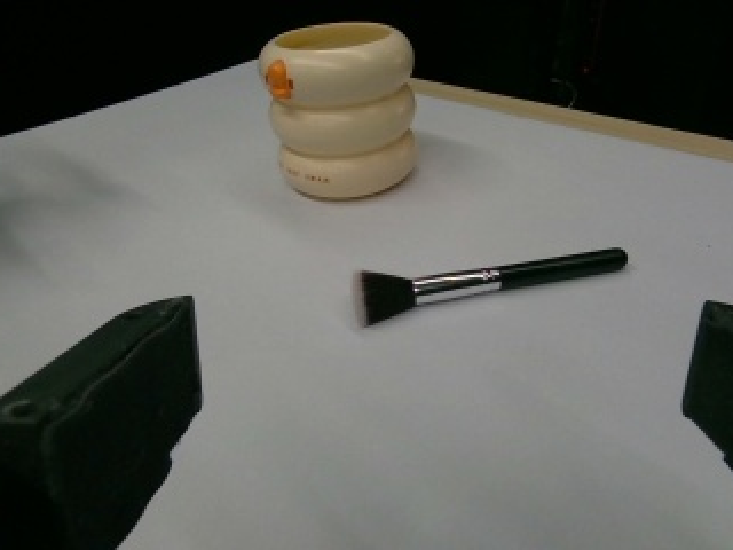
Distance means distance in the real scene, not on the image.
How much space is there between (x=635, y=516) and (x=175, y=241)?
0.291 metres

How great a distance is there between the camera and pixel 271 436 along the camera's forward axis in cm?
20.2

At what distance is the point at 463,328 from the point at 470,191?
0.138 metres

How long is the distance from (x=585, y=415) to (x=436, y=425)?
0.059 metres

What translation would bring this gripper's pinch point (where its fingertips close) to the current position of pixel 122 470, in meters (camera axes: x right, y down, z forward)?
(-0.044, 0.017, -0.051)

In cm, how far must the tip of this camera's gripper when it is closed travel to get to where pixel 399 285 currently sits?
14.0

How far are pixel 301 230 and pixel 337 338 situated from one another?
4.17 inches

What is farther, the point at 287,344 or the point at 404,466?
the point at 287,344

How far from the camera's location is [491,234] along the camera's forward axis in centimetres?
29.9

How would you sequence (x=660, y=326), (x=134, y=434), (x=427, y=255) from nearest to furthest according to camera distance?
(x=134, y=434) < (x=660, y=326) < (x=427, y=255)

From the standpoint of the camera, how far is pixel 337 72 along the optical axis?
29.3 centimetres

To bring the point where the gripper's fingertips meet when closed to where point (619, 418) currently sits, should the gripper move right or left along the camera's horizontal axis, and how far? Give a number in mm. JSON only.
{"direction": "right", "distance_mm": 85}

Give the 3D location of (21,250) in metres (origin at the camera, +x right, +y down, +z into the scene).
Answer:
(-0.229, -0.016, 0.341)

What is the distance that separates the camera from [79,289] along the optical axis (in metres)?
0.299

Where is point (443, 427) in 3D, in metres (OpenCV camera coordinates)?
(0.031, 0.060, 0.196)

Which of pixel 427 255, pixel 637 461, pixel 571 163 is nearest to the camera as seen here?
pixel 637 461

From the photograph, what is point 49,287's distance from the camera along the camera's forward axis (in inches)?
11.95

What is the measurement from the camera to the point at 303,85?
0.979 ft

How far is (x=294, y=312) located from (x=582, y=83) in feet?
5.267

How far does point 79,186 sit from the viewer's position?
41.3 centimetres

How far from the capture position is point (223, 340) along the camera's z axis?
25.1cm

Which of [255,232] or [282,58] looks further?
[255,232]

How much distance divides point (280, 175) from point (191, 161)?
0.094m

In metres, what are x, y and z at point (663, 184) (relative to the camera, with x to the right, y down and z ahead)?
(0.201, -0.061, 0.326)

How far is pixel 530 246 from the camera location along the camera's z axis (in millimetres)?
287

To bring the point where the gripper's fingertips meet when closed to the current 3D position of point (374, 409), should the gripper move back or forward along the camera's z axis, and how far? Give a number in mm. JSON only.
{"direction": "forward", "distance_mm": 95}

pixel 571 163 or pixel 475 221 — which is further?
pixel 571 163
